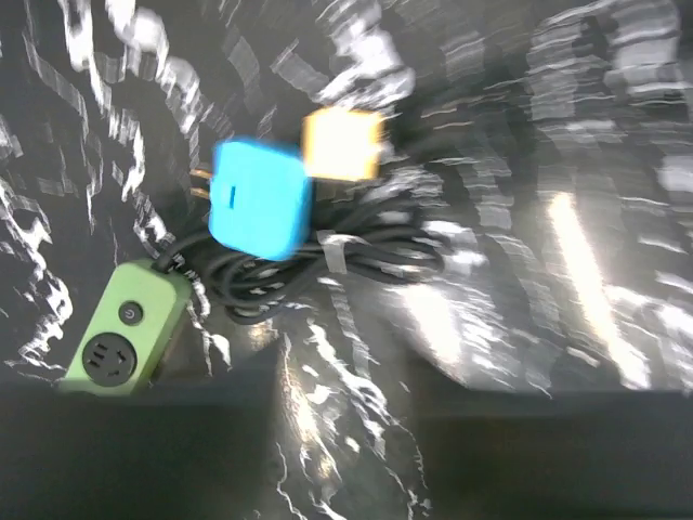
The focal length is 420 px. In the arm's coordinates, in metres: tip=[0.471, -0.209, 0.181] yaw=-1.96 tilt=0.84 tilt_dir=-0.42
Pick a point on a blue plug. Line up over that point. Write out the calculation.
Blue plug: pixel (258, 199)
Spot straight below the gripper: (336, 284)
Offset right in the image: about -0.048 m
Offset up in the image: about 0.054 m
Image right, in the arm's axes = (cos(yaw), sin(yaw)) = (cos(-1.96), sin(-1.96)) = (-0.379, -0.925)
Image up, in the arm's axes = (-sin(yaw), cos(yaw)) = (0.925, -0.379)
Move = offset right * image right + offset up * image up = -0.048 * (-0.379, -0.925) + 0.054 * (0.925, -0.379) = (0.068, 0.024) m
Target = tip + move = (0.471, -0.209) + (0.068, 0.024) = (0.539, -0.185) m
Distance to move = sqrt(0.068^2 + 0.024^2) = 0.072 m
Lined up before the move (within 0.02 m)? 0.072 >= 0.02, so no
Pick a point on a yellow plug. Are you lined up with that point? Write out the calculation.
Yellow plug: pixel (343, 144)
Spot straight below the gripper: (336, 284)
Offset right in the image: about 0.003 m
Offset up in the image: about 0.095 m
Image right, in the arm's axes = (cos(yaw), sin(yaw)) = (cos(-1.96), sin(-1.96)) = (-0.379, -0.925)
Image up, in the arm's axes = (-sin(yaw), cos(yaw)) = (0.925, -0.379)
Move = offset right * image right + offset up * image up = 0.003 * (-0.379, -0.925) + 0.095 * (0.925, -0.379) = (0.087, -0.039) m
Target = tip + move = (0.471, -0.209) + (0.087, -0.039) = (0.558, -0.248) m
Distance to move = sqrt(0.087^2 + (-0.039)^2) = 0.095 m
Lined up (within 0.02 m)? 0.095 >= 0.02, so no
